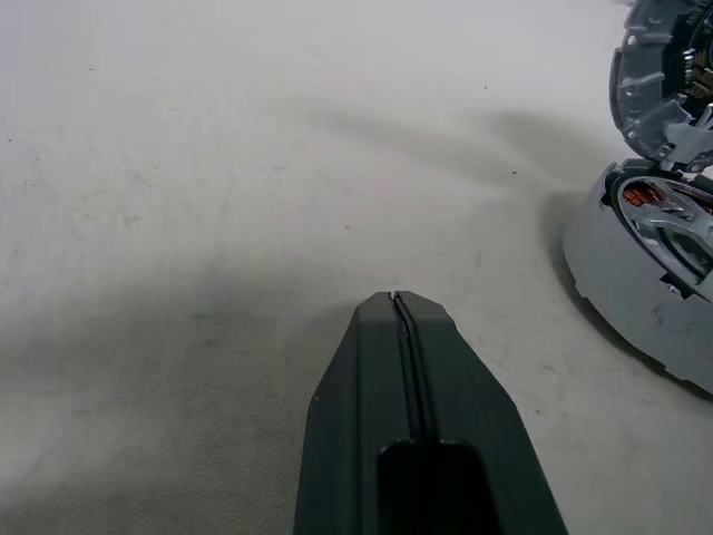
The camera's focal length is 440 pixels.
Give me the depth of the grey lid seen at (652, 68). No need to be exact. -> The depth is 15 centimetres.
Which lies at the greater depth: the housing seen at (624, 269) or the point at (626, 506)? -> The housing seen at (624, 269) is further away.
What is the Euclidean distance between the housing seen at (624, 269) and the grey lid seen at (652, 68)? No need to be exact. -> I'd say 8 centimetres.
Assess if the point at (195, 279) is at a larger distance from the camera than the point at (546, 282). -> No
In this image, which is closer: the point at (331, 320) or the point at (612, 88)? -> I'd say the point at (331, 320).
